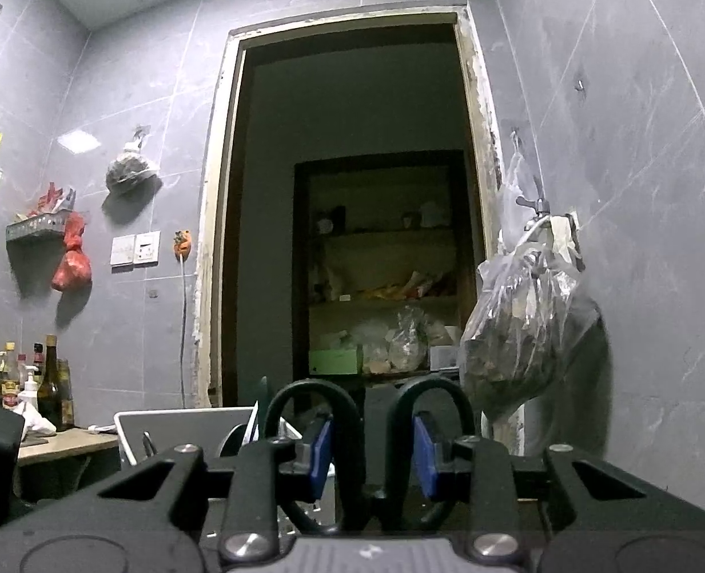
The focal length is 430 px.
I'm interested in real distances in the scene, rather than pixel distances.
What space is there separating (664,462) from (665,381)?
0.11m

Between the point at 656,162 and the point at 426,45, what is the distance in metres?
1.77

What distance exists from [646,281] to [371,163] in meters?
2.04

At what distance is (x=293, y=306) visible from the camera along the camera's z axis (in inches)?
88.49

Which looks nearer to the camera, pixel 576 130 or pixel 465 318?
pixel 576 130

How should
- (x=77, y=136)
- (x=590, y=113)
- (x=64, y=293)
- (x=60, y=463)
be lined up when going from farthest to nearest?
(x=77, y=136)
(x=64, y=293)
(x=60, y=463)
(x=590, y=113)

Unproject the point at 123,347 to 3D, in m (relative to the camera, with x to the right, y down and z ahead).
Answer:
(-0.645, 0.160, 1.057)

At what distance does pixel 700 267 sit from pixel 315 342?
202.7 cm

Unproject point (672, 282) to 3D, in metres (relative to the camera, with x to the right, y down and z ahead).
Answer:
(0.389, -0.014, 0.411)

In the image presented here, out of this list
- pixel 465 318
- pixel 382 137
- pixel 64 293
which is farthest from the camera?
pixel 382 137

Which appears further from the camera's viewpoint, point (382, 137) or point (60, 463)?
point (382, 137)

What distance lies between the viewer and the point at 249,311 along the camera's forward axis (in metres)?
2.22

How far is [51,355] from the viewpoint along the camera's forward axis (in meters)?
1.00

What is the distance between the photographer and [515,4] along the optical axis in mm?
916

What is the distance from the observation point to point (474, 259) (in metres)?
2.13

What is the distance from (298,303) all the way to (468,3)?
1.66m

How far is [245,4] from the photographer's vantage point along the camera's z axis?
1.25m

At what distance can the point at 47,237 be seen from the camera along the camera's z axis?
3.715ft

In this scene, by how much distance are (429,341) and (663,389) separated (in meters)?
1.75

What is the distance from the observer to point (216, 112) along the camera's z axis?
1163mm

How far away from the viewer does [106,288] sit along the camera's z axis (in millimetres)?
1101

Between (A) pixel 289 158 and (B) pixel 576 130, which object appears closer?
(B) pixel 576 130

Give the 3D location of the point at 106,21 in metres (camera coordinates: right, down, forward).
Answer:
(-1.099, -1.197, 1.374)
